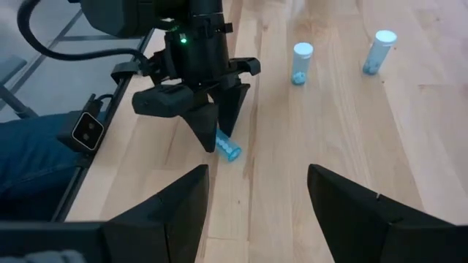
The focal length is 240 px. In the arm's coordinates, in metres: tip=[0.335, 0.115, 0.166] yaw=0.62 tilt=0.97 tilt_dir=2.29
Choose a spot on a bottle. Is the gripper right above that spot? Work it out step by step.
Bottle: pixel (385, 36)
Spot straight below the gripper: (268, 243)
Offset right in the image ≈ 0.180 m
Offset up in the image ≈ 0.247 m
Image right, in the arm's axes = (cos(yaw), sin(yaw)) = (cos(0.62), sin(0.62)) = (0.814, 0.581)
Image up, in the arm's axes = (-sin(yaw), cos(yaw)) = (-0.581, 0.814)
Move = offset right × image right + offset up × image up = 0.180 × (0.814, 0.581) + 0.247 × (-0.581, 0.814) = (0.003, 0.306) m
Goal = tip + move = (0.335, 0.115) + (0.003, 0.306) = (0.338, 0.421) m
Distance to move = √(0.003² + 0.306²) = 0.306 m
Lined up (within 0.02 m)? 0.306 ≥ 0.02, so no
